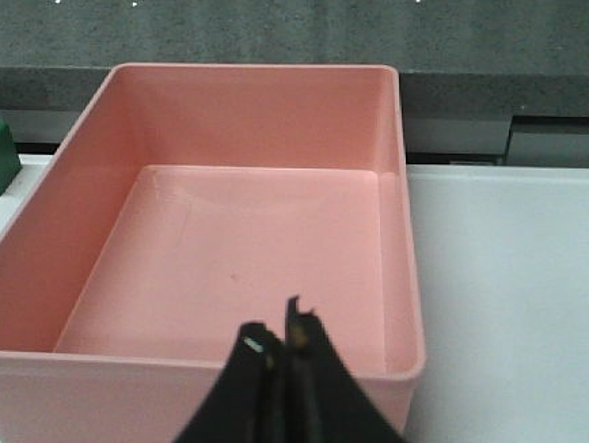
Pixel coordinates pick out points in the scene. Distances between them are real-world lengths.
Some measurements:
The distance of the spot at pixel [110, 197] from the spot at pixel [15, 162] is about 13.1 cm.
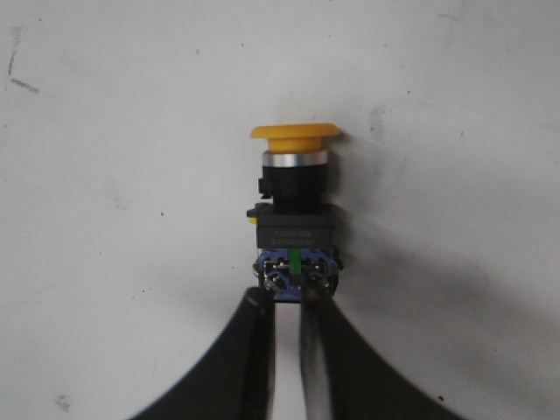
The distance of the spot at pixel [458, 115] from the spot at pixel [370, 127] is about 3.8 cm.
